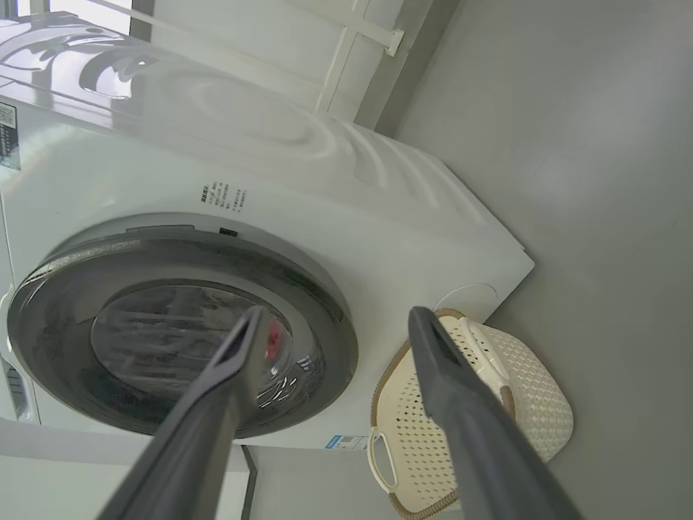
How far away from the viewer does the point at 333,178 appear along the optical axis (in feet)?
1.609

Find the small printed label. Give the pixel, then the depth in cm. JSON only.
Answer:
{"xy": [219, 196], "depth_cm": 40.0}

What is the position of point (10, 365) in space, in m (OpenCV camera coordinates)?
(-0.519, 0.160, 0.495)

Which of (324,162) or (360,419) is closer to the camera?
(324,162)

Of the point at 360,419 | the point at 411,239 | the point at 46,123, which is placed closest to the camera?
the point at 46,123

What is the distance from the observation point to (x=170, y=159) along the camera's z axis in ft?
1.207

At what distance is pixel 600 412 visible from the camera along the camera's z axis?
0.428m

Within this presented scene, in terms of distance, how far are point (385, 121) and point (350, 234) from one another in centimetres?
84.8

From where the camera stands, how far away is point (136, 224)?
1.251ft

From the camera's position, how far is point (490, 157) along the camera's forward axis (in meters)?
0.768

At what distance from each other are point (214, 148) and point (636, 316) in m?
0.530

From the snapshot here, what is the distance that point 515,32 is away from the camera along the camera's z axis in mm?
791

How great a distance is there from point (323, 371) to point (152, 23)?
119.2 cm

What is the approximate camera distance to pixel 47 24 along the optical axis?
52.9 centimetres

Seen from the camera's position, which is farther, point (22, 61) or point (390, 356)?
point (390, 356)

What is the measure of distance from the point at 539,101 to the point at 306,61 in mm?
825

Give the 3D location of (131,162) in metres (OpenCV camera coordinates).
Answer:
(-0.224, -0.101, 0.363)

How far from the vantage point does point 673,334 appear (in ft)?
1.264
